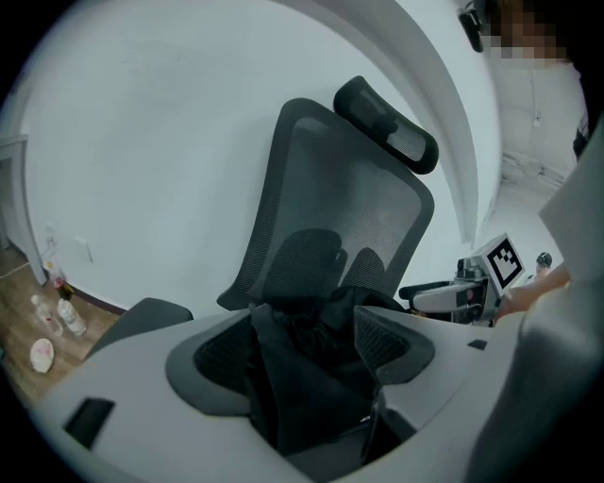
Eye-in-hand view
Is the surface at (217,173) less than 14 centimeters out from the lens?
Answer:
No
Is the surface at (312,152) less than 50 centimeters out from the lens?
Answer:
Yes
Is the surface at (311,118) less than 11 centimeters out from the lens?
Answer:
No
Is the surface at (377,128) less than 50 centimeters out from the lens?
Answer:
Yes
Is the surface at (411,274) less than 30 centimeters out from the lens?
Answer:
No
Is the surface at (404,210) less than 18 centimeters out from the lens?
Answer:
No
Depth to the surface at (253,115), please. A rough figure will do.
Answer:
25 centimeters from the camera.
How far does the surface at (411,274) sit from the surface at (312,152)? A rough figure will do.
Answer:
Estimated: 52 centimeters.
